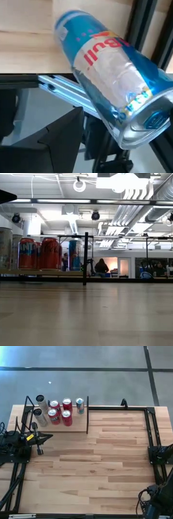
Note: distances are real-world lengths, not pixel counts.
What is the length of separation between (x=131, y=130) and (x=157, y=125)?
0.019m

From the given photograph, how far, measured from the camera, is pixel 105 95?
3.64 inches

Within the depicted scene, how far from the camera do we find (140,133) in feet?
0.293

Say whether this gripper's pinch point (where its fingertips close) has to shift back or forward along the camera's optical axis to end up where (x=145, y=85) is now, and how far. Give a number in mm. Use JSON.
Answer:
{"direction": "back", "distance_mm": 26}

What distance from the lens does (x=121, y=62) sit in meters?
0.094

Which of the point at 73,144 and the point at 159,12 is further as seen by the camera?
the point at 159,12

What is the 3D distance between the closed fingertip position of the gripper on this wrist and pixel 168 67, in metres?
0.142

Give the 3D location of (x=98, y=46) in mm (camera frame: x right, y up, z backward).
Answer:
(9, 28, -110)

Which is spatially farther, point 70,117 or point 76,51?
point 76,51

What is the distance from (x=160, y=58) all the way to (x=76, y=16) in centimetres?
12.0

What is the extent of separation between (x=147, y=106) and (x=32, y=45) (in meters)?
0.147

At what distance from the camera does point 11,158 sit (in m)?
0.043

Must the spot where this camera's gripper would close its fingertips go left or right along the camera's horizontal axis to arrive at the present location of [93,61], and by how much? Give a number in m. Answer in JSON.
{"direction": "left", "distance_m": 0.026}

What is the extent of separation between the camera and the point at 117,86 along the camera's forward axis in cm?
8.8

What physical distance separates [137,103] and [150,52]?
145 mm

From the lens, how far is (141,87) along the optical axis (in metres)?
0.079

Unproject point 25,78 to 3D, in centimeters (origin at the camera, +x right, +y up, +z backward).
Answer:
(-7.1, 1.0, -20.4)

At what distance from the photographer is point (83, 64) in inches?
4.48

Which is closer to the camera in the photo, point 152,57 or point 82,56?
point 82,56

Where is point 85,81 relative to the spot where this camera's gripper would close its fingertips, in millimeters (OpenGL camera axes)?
(-31, 22, -6)

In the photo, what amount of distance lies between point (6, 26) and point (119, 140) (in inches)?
6.11

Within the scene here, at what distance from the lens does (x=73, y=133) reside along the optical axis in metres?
0.084

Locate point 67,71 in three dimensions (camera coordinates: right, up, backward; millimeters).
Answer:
(-24, 19, -208)

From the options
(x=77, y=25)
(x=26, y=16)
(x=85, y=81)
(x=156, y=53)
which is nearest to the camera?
(x=85, y=81)

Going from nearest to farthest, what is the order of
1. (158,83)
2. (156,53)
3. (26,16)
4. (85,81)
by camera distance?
(158,83)
(85,81)
(26,16)
(156,53)

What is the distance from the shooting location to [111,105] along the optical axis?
0.286 ft

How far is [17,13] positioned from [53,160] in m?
0.148
